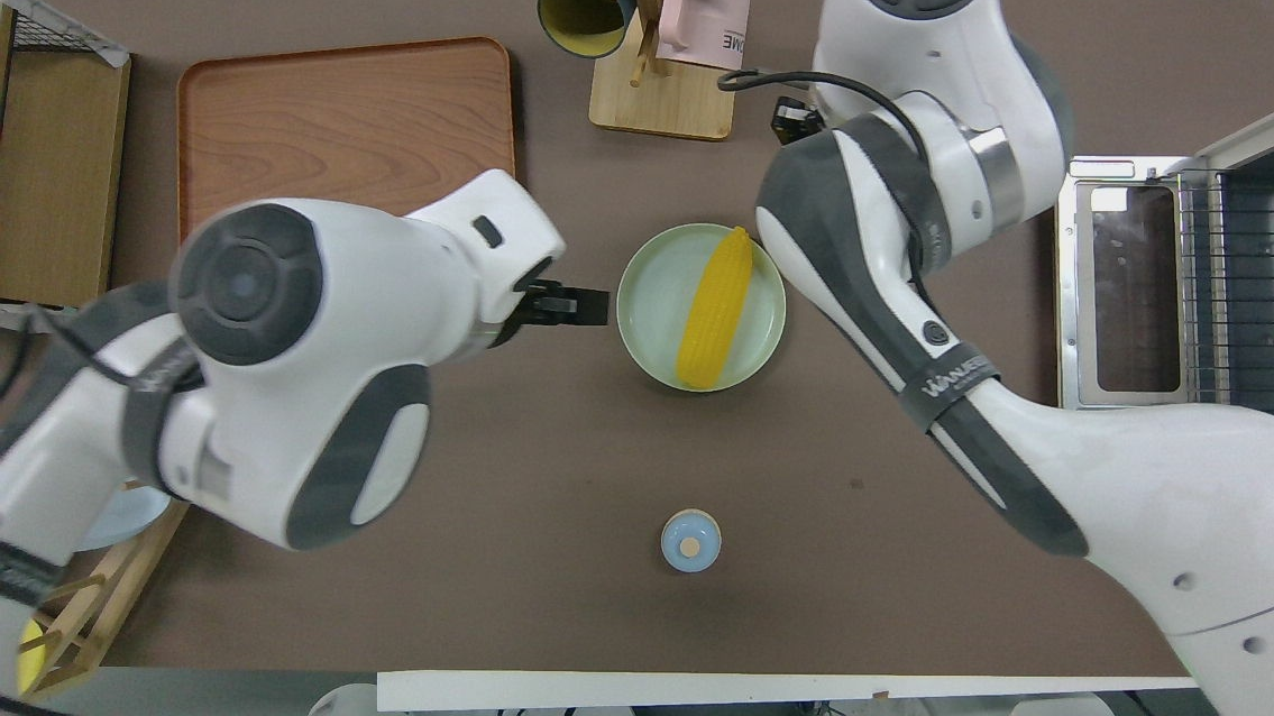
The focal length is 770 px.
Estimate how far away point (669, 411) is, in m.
0.84
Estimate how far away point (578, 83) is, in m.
0.88
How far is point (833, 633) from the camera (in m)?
0.82
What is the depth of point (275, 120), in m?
0.87
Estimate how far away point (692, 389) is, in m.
0.82
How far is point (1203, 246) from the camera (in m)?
0.82
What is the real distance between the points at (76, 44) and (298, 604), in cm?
65.7
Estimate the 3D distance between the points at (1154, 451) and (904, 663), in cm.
55.7
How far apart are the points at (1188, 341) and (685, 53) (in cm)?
60.1
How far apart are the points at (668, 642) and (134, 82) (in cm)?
86.8
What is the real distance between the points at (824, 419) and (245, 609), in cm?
64.9
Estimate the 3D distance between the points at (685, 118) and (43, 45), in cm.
71.0
